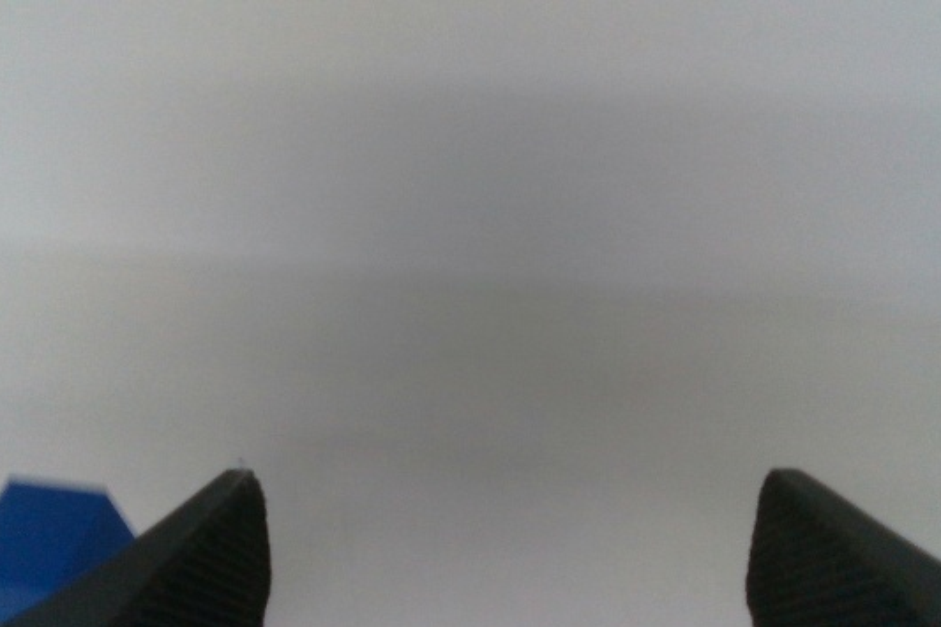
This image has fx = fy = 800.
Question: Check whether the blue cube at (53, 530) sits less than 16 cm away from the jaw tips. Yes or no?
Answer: No.

